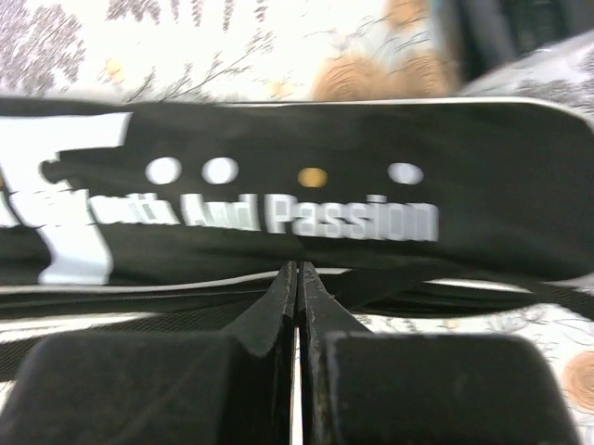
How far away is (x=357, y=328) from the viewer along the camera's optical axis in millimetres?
81

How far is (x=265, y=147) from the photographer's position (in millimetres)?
171

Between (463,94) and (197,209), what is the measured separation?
0.507ft

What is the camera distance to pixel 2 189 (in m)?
0.17

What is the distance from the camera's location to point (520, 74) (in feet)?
0.63

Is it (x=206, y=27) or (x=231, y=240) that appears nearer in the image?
(x=231, y=240)

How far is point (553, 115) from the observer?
183 millimetres

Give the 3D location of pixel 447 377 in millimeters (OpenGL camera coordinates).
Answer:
(13, -13, -31)

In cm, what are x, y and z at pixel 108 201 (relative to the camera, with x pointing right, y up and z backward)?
(-9.0, 1.2, -16.9)

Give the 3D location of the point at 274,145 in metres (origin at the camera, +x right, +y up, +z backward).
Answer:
(-0.012, 0.038, -0.171)

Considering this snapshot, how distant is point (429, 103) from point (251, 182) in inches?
3.95

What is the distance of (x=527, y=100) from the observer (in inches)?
7.39

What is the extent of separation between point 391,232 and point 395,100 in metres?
0.08

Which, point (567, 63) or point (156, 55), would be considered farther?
point (156, 55)

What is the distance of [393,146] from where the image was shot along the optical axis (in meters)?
0.17

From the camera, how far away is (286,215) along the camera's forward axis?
166 mm

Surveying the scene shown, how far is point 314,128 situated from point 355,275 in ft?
0.24

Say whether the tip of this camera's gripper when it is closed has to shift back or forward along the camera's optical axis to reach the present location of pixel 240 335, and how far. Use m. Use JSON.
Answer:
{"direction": "back", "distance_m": 0.072}

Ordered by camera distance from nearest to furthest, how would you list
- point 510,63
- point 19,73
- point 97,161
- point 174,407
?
point 174,407, point 97,161, point 510,63, point 19,73

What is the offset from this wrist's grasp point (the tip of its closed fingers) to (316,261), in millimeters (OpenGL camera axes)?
(9, 3, -23)

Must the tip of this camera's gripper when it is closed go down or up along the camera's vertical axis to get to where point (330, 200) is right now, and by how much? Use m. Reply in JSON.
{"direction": "up", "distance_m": 0.031}

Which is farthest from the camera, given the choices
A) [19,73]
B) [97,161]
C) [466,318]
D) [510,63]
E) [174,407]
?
[19,73]

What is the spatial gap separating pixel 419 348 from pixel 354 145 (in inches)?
5.88

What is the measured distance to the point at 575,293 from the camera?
192 millimetres

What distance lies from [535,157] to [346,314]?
14.9 cm

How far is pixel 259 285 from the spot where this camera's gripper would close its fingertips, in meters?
0.03

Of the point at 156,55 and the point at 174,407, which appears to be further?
the point at 156,55
